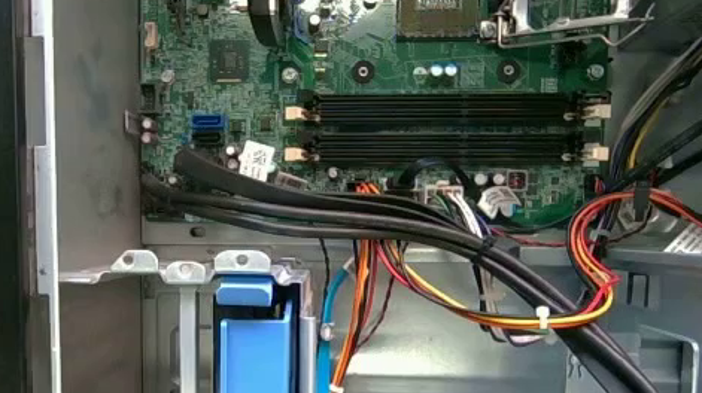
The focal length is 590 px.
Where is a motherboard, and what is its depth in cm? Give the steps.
Location: (325, 52)
Edge pixels: (142, 72), (608, 72)
Span in pixels = 608 - 142 = 466 px
Real span: about 24.4 cm
Depth = focal length * real span / span in pixels = 590 * 24.4 / 466 = 30.9 cm
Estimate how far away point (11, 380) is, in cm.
17.5
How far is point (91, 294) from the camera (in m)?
0.269
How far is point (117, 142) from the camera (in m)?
0.294
